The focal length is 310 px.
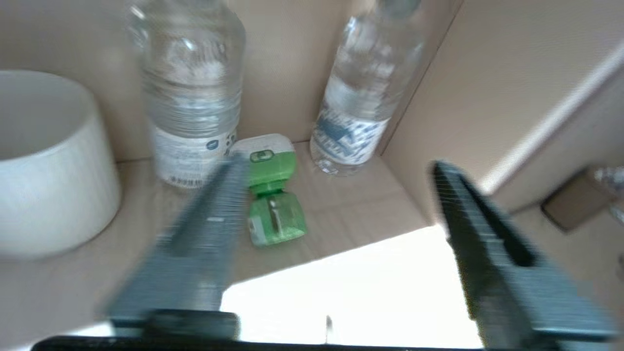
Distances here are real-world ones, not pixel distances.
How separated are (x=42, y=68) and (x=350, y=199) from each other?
0.277 meters

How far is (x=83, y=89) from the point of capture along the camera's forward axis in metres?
0.222

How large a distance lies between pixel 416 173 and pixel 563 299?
0.915ft

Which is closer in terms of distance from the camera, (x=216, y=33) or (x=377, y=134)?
(x=216, y=33)

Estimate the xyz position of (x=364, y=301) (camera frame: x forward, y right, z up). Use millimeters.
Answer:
(250, 40, -100)

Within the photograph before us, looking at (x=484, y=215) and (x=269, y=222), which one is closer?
(x=484, y=215)

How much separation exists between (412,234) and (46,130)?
321 millimetres

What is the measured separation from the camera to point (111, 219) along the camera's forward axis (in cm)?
25.3

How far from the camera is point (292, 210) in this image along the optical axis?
0.252 metres

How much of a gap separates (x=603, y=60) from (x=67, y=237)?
36.7 cm

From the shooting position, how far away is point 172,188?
29.1 cm

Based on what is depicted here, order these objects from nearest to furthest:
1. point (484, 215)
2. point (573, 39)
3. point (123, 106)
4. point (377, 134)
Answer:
point (484, 215)
point (573, 39)
point (123, 106)
point (377, 134)

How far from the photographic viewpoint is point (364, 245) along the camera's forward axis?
0.953 ft

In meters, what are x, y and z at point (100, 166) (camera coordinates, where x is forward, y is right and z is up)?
(0.221, -0.152, 0.007)

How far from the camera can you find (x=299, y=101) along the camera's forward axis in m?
0.336

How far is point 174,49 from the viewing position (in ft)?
0.641

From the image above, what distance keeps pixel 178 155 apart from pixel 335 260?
0.512ft

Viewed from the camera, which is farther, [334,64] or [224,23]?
[334,64]

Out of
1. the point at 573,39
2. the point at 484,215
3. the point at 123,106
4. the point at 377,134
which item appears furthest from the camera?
the point at 377,134

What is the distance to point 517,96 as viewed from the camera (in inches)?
8.87

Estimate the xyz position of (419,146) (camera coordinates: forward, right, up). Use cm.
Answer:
(32.7, 11.0, 3.2)

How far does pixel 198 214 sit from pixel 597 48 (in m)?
0.232

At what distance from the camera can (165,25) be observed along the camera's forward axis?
19.3cm
